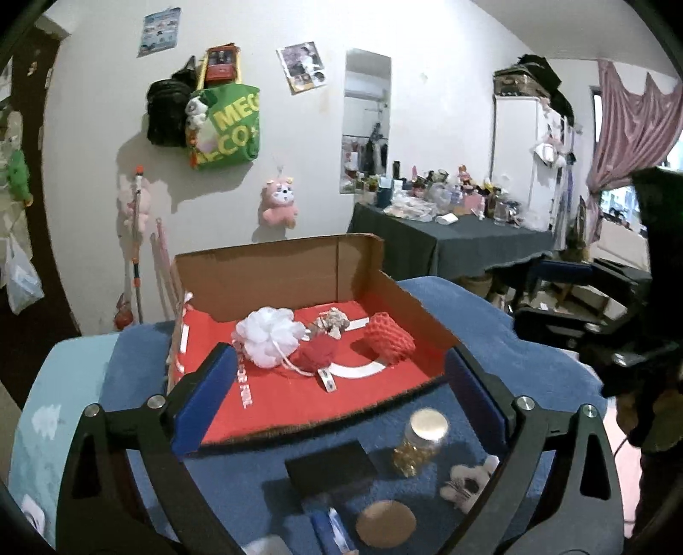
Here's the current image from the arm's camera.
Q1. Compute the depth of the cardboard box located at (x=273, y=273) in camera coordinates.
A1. Approximately 44.4 cm.

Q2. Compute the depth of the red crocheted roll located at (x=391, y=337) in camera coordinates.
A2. Approximately 36.5 cm.

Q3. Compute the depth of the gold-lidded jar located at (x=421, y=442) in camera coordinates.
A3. Approximately 18.7 cm.

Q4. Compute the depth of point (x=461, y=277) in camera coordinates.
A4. Approximately 104.3 cm.

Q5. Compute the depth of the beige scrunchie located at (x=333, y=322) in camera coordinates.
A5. Approximately 43.1 cm.

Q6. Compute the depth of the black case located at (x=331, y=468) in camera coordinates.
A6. Approximately 17.0 cm.

